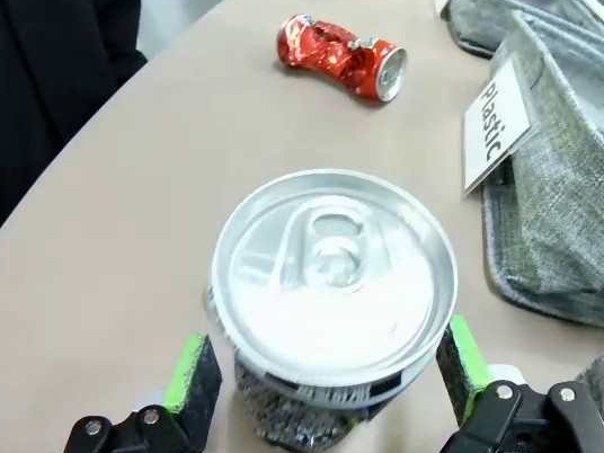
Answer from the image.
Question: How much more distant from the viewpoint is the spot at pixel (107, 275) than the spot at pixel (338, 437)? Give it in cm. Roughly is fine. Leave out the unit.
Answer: 7

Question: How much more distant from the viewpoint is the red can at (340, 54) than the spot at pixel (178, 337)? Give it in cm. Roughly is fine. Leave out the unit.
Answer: 15

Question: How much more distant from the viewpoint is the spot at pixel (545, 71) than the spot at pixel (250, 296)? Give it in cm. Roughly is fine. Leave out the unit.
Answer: 14

